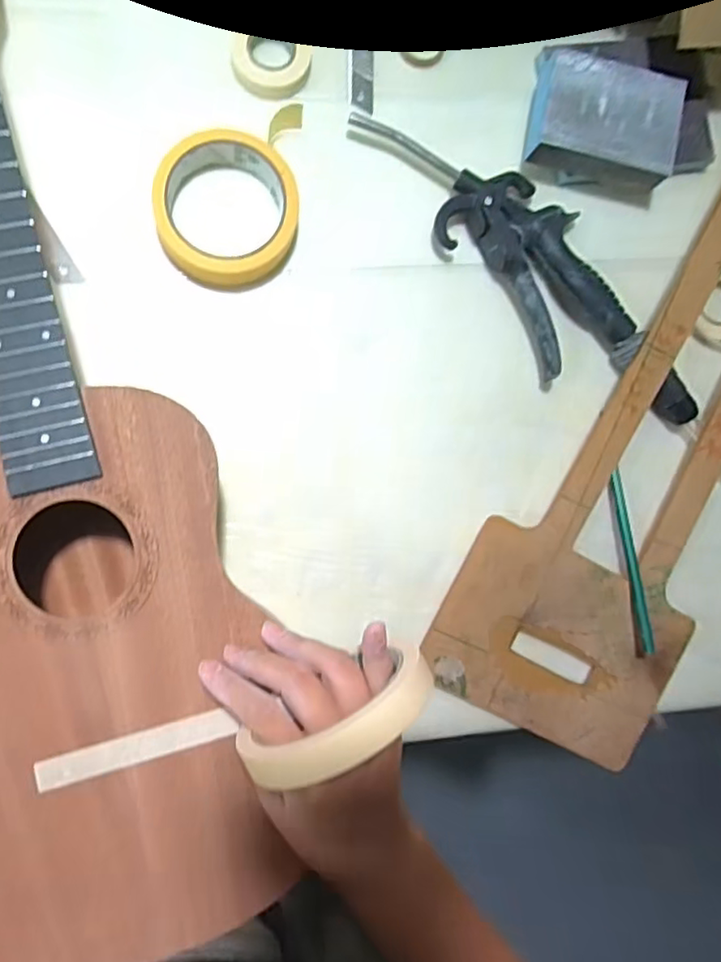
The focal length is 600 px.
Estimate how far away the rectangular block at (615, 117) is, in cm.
42.8
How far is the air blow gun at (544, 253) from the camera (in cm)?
42.8
